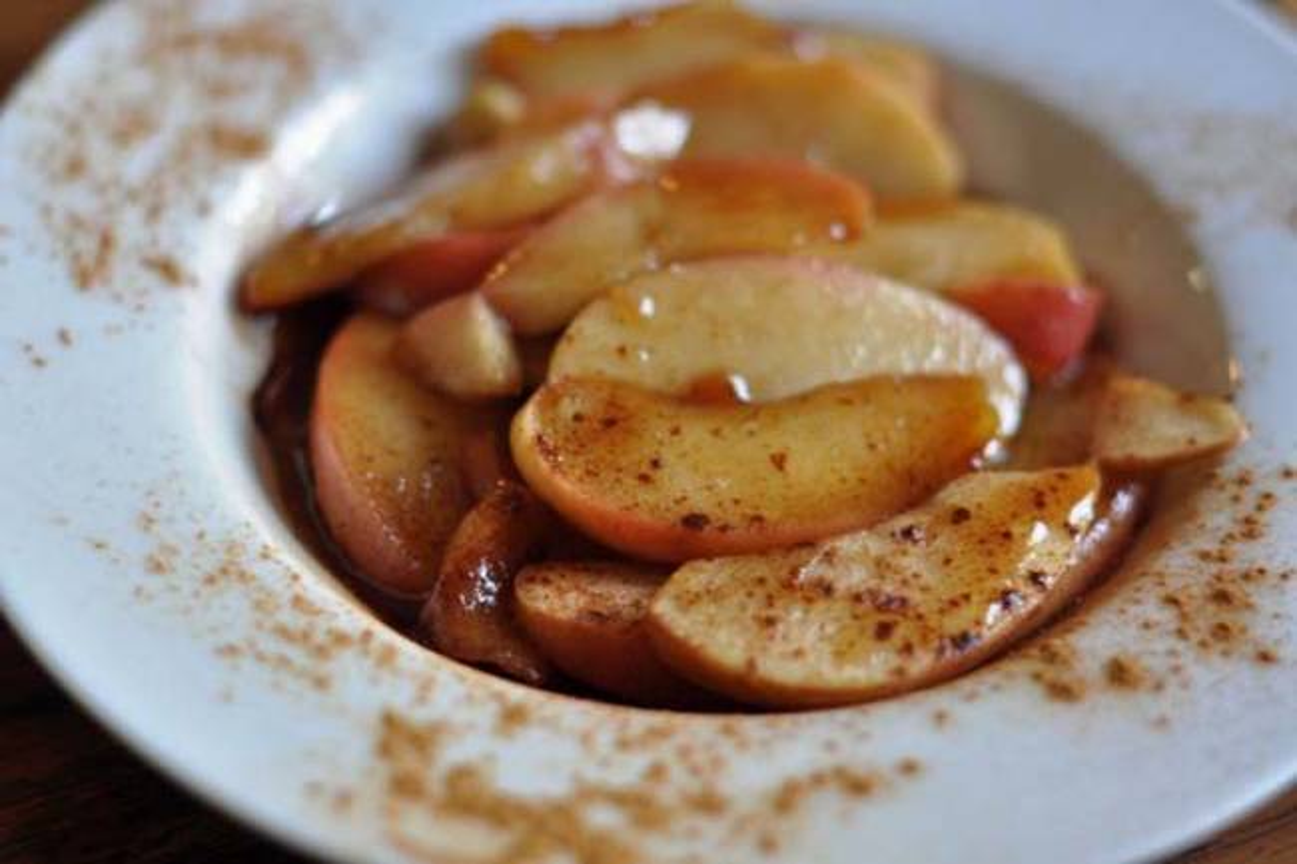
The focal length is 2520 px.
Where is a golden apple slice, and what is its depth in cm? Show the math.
Position in the image: (743, 461)
Opposite edges: (523, 473), (994, 433)
Size in pixels = sqrt((994 - 523)^2 + (473 - 433)^2) = 473 px
Actual size ≈ 6.5 cm
Distance from the camera = focal length * actual size / size in pixels = 2520 * 6.5 / 473 = 34.6 cm
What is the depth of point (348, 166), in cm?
41.9
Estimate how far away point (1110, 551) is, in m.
0.348
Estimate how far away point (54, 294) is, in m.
0.360
